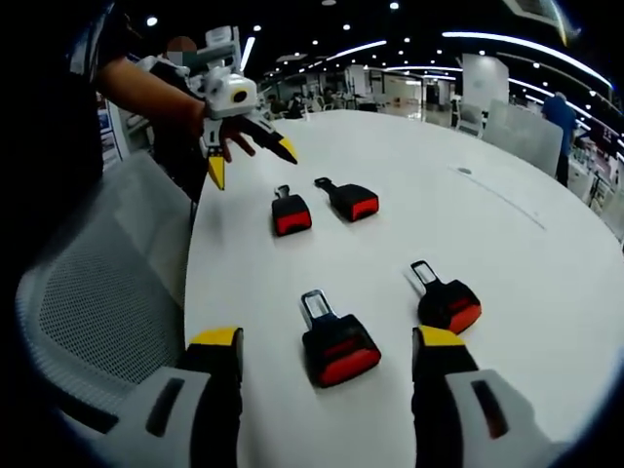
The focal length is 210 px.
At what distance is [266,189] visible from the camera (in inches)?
15.66

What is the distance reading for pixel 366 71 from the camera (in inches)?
171.86

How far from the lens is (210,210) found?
14.45 inches

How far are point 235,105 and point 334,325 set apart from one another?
315 millimetres

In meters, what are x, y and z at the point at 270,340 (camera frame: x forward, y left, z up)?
(0.164, 0.043, -0.091)

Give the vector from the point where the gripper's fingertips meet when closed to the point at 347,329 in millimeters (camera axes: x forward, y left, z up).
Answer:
(14, -17, -4)

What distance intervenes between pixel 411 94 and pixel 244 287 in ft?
21.71

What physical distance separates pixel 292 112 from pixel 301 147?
1.11m

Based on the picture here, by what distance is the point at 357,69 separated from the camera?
4368 millimetres

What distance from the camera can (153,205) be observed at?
0.883 feet

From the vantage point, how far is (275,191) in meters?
0.37

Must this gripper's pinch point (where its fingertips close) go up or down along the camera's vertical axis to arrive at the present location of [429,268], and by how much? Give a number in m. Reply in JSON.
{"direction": "up", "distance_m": 0.031}

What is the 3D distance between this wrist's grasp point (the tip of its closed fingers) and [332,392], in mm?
55

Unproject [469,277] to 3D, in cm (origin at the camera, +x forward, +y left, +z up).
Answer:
(18.4, -16.9, -4.4)

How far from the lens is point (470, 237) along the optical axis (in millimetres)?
231

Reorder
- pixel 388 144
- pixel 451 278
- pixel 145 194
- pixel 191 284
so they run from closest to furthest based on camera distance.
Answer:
pixel 451 278 → pixel 191 284 → pixel 145 194 → pixel 388 144

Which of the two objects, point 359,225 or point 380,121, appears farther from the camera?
point 380,121

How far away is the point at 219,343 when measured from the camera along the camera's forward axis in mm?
85

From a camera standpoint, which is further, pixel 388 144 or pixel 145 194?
pixel 388 144

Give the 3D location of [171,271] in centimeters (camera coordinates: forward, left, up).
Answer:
(24.3, 21.8, -4.8)

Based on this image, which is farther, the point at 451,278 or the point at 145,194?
the point at 145,194

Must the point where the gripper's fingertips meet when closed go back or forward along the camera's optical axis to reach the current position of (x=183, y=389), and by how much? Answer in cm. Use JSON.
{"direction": "back", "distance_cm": 8.0}

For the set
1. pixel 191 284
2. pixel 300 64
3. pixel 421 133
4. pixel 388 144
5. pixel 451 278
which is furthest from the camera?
pixel 300 64

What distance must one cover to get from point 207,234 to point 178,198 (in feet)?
0.49

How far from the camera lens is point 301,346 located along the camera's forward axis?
0.518ft

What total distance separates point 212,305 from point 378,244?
20.7 cm

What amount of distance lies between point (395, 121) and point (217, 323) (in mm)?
1184
